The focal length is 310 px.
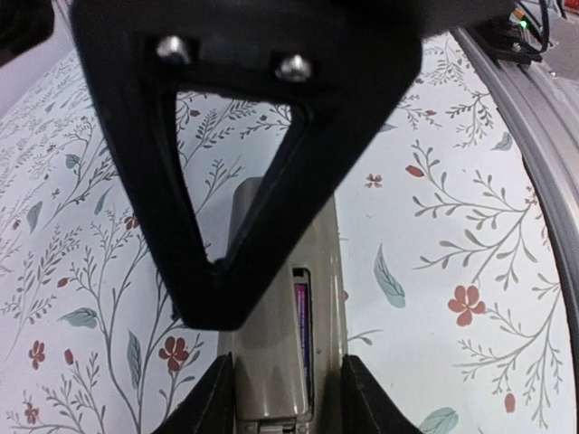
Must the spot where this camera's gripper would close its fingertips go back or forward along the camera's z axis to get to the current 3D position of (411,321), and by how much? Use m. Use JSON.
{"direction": "forward", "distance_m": 0.023}

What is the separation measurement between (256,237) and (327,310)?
55 millimetres

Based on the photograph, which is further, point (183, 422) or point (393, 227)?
point (393, 227)

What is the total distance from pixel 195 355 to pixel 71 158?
0.720 feet

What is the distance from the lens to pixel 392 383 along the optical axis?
103 millimetres

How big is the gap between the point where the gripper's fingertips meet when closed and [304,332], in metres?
0.01

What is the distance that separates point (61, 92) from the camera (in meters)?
0.34

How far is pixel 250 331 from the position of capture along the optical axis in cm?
9.6

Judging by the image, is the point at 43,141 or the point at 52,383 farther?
the point at 43,141

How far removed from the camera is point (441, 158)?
0.17 m

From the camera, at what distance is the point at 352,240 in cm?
14.4

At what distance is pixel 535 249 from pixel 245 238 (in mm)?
149

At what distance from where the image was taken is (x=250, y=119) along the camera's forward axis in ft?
0.69

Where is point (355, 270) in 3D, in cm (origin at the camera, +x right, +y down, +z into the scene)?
(3.1, 2.6, 13.5)

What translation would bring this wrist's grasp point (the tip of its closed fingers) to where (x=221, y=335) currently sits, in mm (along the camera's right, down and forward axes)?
(-25, -5, 15)

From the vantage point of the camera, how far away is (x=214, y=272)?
7.1cm

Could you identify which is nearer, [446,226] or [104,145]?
[446,226]

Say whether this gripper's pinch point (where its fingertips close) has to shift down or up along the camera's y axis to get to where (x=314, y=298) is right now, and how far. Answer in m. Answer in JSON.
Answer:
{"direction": "up", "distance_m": 0.021}

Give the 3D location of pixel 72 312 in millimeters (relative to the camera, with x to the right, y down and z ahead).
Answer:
(-121, 56, 140)

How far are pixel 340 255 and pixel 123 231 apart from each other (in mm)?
128

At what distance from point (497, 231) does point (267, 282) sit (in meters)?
0.13

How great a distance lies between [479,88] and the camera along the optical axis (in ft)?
0.67

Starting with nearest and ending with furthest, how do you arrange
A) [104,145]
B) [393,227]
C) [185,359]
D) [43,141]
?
[185,359]
[393,227]
[104,145]
[43,141]

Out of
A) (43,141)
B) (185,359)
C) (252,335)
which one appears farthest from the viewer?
(43,141)

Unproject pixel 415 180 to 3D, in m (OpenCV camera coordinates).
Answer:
(0.071, -0.018, 0.160)

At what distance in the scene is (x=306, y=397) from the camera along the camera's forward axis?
84 mm
